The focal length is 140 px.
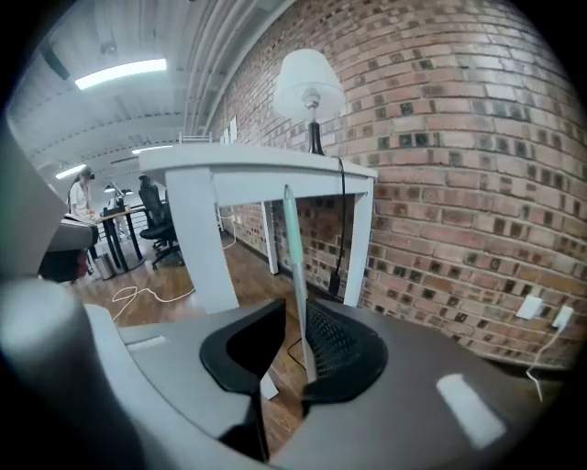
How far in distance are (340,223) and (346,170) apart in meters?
0.373

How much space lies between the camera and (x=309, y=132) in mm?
358

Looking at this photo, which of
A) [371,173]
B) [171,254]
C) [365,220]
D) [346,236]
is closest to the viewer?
[371,173]

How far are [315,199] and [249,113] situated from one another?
3.718 feet

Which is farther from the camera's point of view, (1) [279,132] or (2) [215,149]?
(1) [279,132]

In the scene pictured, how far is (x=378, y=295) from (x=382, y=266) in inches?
6.07

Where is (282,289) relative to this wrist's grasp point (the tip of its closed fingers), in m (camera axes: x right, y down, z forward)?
(-0.090, 0.382, 0.889)

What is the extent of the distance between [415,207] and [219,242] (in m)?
0.579

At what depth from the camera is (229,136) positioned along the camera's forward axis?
1469mm

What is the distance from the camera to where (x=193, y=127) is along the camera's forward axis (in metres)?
2.468

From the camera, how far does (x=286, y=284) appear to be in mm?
1052

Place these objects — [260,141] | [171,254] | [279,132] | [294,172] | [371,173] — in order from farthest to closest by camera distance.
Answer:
[171,254]
[260,141]
[279,132]
[371,173]
[294,172]

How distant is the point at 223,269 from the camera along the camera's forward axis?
0.170 meters

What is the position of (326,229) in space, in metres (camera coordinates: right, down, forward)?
(0.166, -0.016, 0.725)

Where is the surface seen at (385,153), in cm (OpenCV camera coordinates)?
(33.9, -29.2, 42.1)

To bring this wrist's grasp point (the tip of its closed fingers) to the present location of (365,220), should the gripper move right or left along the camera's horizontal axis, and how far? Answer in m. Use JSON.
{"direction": "right", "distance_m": 0.265}

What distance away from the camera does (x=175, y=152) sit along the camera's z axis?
0.103 metres

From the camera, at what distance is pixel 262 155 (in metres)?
0.168

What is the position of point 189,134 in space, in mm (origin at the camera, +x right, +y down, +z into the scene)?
(-2926, -2707, 2800)

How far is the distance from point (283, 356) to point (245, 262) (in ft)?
3.513

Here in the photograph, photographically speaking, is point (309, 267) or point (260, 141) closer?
point (309, 267)

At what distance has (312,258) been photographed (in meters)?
0.859

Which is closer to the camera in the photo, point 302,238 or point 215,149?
point 215,149

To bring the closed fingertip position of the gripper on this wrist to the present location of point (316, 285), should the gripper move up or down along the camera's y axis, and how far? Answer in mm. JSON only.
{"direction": "down", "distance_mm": 307}

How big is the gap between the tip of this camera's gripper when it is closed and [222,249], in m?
0.109

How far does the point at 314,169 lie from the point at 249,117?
4.356 feet

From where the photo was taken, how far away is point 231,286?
0.182m
